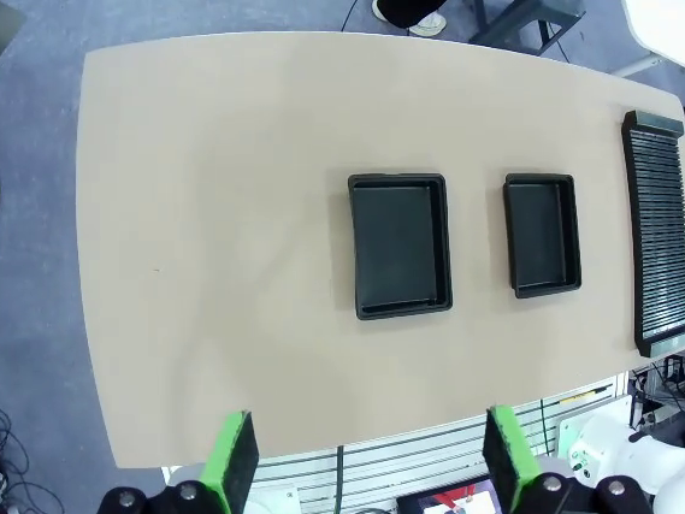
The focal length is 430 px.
Operator: How far from the camera would you say the rack seen at [660, 231] is?
1: 19 inches
2: 12 inches
3: 29 inches
4: 45 inches
Robot: 3
Operator: Find the true width of the outer ESD tray seen at [401, 244].
1: 44 inches
2: 22 inches
3: 11 inches
4: 5 inches
Robot: 4
Operator: Straight-line distance, the rack-side ESD tray seen at [541, 235] to the rack seen at [660, 231]?
1: 12 inches
2: 6 inches
3: 25 inches
Robot: 1
Operator: How long is it, the outer ESD tray seen at [401, 244]?
1: 14 inches
2: 8 inches
Robot: 2
Operator: i need the depth for the rack-side ESD tray seen at [541, 235]
1: 6 inches
2: 26 inches
3: 12 inches
Robot: 2
